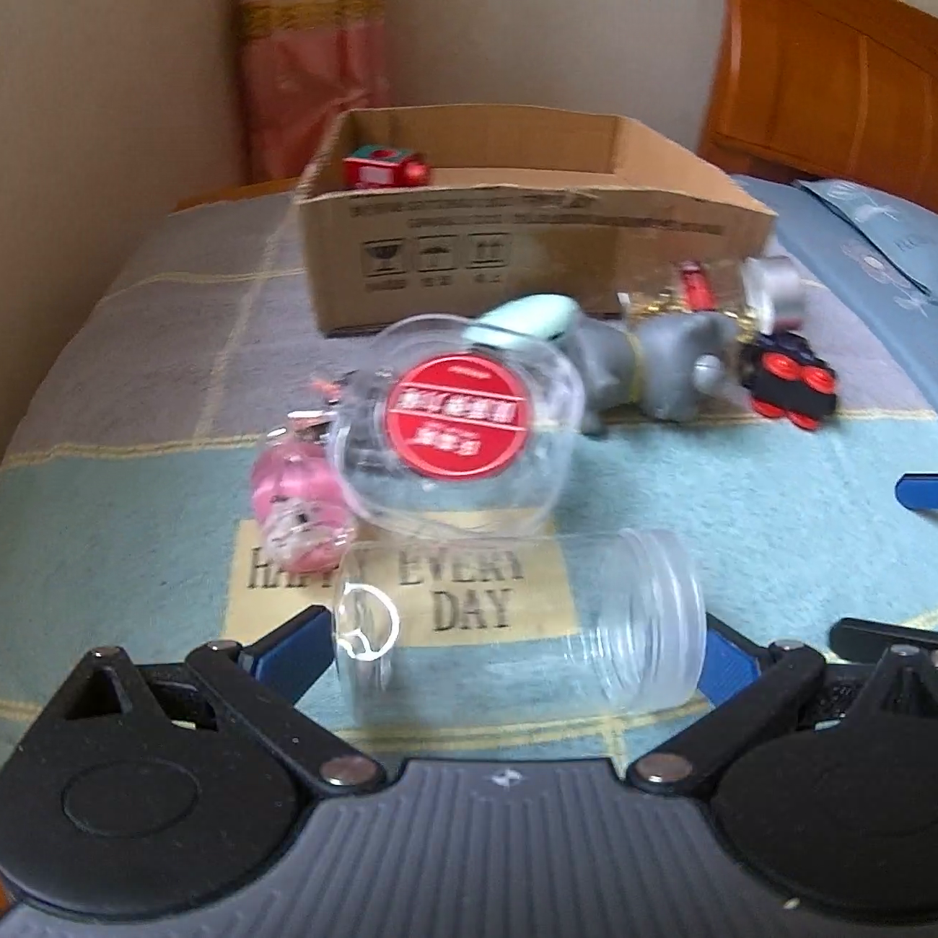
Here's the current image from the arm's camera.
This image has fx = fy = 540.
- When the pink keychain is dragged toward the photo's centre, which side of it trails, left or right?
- Left
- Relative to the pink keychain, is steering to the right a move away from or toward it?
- Away from
